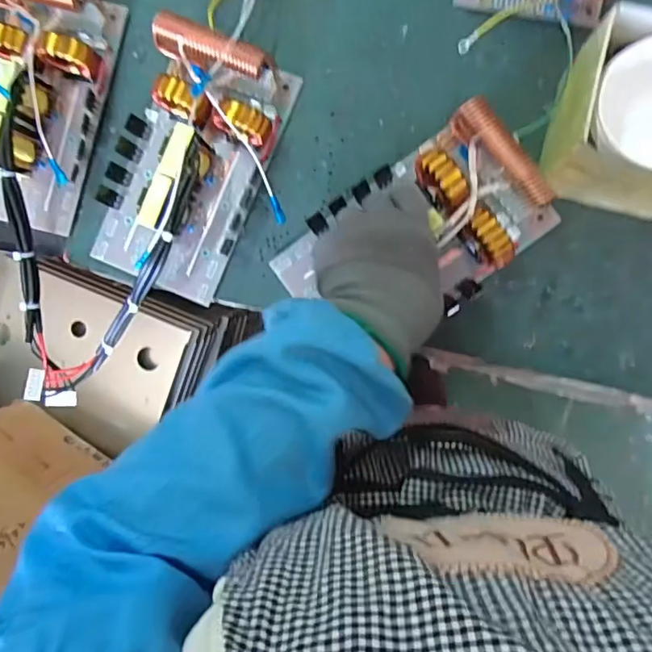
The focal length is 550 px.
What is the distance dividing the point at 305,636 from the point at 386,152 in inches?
16.18

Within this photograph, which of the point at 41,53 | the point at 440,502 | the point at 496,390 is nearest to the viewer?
the point at 440,502

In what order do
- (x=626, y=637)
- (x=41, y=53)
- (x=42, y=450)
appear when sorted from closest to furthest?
(x=626, y=637)
(x=41, y=53)
(x=42, y=450)

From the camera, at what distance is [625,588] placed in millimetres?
223

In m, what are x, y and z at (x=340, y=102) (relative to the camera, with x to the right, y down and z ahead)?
(0.013, -0.208, 0.502)

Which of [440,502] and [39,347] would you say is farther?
[39,347]

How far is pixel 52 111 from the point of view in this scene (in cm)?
51.5

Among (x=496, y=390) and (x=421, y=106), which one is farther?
(x=496, y=390)

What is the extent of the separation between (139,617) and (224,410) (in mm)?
106

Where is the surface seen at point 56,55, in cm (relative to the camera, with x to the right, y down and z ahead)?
(-24.1, -24.2, 47.3)

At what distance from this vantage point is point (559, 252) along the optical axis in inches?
19.15

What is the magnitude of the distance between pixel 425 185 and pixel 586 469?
27.5cm

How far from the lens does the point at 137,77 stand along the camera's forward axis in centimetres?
52.4

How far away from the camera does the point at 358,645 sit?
182mm

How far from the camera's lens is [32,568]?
0.263 metres

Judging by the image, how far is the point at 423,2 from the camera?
50.3cm

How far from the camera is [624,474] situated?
4.026 ft

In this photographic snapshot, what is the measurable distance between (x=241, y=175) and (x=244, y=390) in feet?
0.883

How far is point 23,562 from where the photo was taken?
0.267 m

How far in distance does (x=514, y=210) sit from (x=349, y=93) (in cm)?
18.5

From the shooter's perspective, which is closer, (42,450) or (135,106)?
(135,106)

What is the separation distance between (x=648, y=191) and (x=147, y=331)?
0.638 metres

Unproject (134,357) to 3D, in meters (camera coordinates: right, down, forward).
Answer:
(-0.276, 0.044, 0.785)
